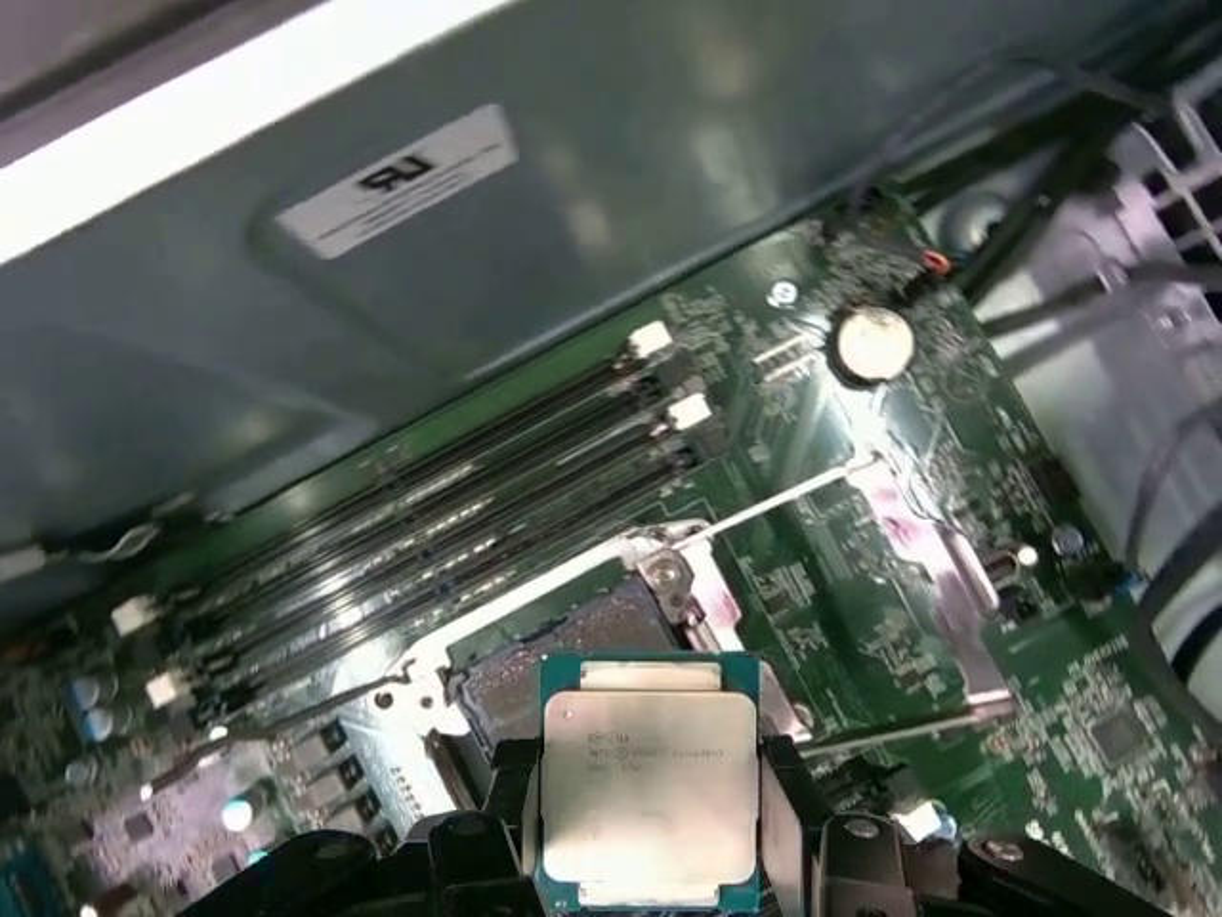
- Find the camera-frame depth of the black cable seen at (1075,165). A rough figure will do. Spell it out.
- Twenty-one centimetres.
